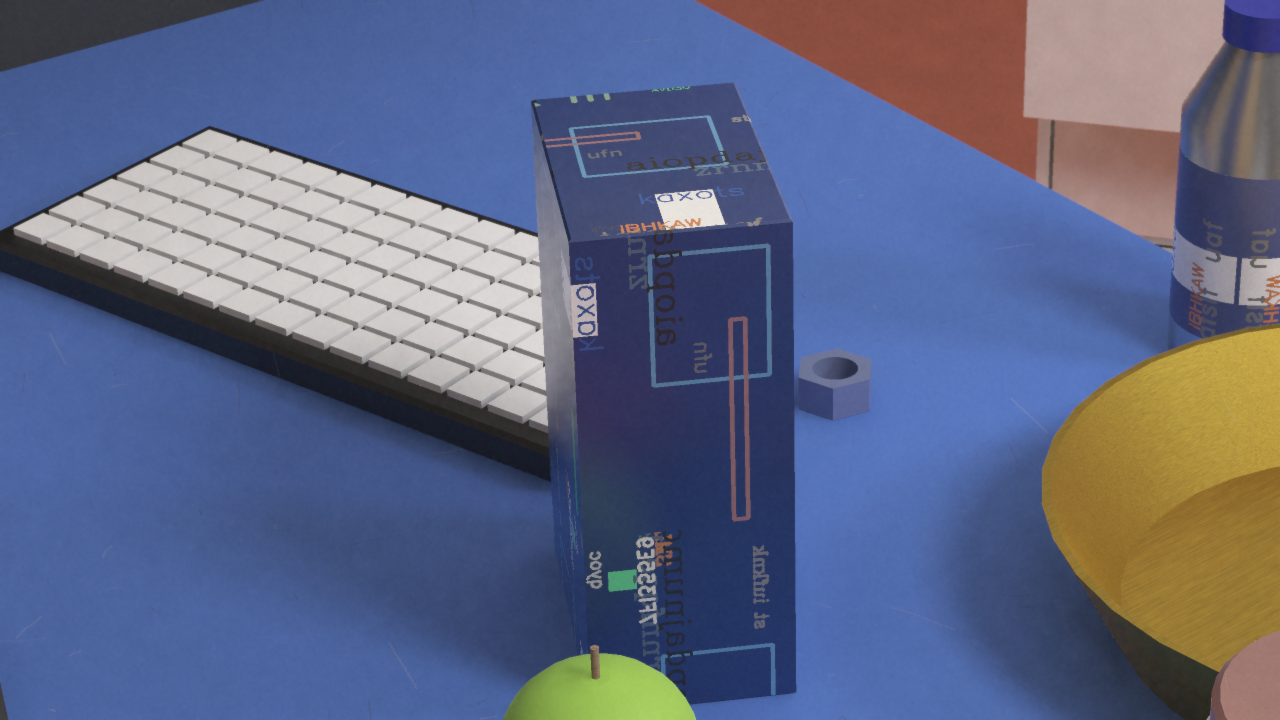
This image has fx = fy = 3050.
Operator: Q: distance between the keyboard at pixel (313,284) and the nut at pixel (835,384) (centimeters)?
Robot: 21 cm
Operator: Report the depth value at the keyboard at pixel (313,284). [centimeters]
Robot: 117 cm
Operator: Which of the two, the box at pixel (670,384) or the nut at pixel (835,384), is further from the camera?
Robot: the nut
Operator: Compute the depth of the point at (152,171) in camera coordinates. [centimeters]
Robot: 126 cm
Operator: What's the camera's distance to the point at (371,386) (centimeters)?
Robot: 111 cm
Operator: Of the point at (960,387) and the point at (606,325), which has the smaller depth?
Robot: the point at (606,325)
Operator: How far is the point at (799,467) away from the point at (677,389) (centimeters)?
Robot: 19 cm
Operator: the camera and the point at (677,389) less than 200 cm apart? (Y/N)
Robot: Y
